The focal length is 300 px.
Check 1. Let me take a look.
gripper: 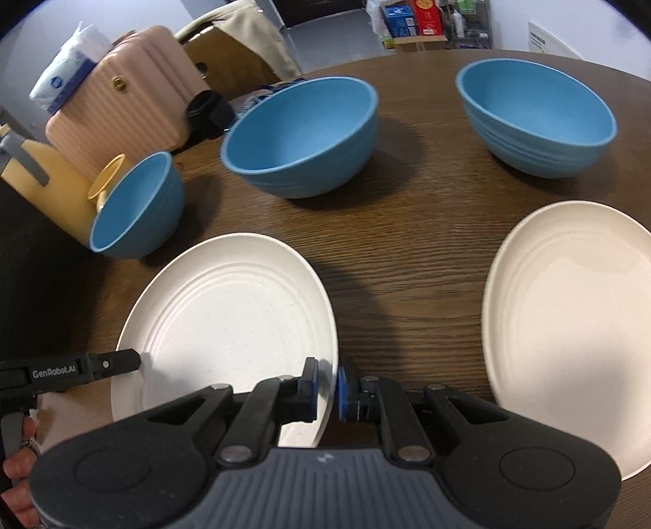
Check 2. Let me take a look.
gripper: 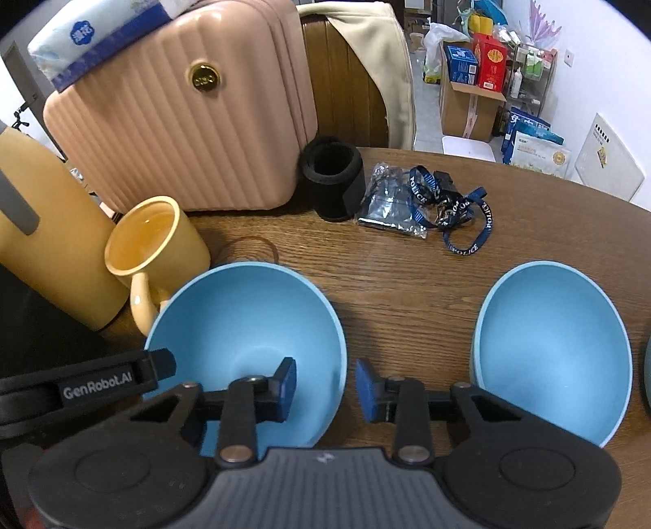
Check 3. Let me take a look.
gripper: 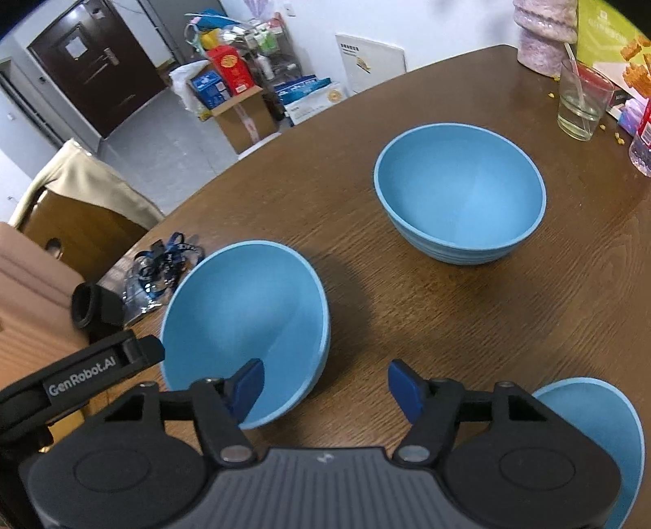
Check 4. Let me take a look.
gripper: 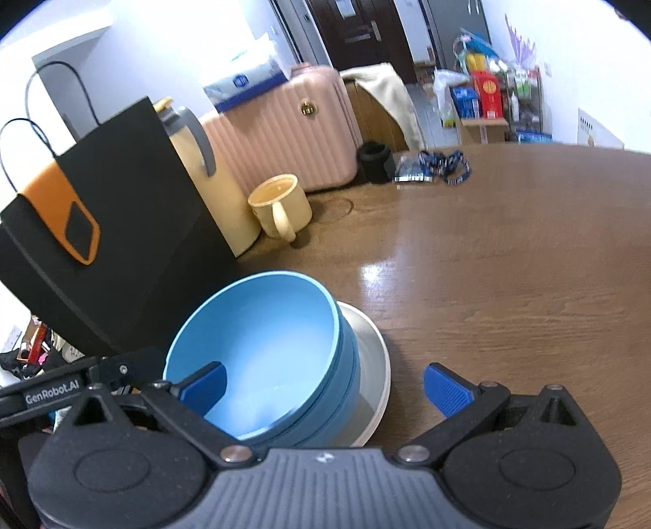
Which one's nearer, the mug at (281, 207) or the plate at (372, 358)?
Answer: the plate
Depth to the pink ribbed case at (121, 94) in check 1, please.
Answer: 310 millimeters
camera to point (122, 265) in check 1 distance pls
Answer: 363 millimeters
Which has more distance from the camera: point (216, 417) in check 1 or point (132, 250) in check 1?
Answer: point (132, 250) in check 1
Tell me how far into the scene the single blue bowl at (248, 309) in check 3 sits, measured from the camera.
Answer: 274 millimeters
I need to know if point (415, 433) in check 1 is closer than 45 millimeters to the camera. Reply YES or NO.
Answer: NO
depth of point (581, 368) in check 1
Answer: 141 millimeters
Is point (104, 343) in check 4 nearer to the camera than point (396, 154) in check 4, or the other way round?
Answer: point (104, 343) in check 4
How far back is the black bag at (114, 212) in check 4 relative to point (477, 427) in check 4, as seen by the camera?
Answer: 200 millimeters
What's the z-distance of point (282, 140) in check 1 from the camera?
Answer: 297 millimeters
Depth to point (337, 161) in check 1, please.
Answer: 213 millimeters
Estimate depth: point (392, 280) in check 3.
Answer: 273 millimeters
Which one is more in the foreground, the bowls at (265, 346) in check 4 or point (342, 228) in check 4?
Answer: the bowls at (265, 346) in check 4
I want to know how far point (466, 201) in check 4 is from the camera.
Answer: 431 millimeters
